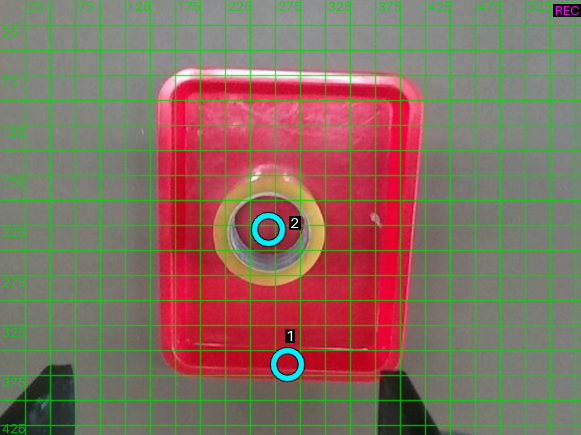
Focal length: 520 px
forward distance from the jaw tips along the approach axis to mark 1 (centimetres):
40
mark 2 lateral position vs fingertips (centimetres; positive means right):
+2
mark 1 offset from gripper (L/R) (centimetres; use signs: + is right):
+4
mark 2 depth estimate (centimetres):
57
